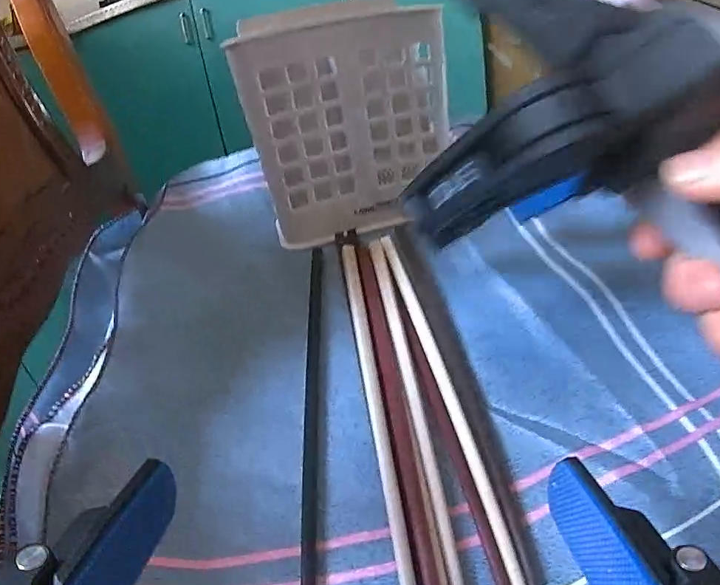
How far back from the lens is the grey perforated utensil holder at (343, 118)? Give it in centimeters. 28.6
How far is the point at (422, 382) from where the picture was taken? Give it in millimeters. 188
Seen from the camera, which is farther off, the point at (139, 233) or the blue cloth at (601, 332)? point at (139, 233)
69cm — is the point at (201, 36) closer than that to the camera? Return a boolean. false
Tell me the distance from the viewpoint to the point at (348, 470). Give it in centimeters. 15.7
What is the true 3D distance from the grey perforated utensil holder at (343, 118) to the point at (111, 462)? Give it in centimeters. 24.3
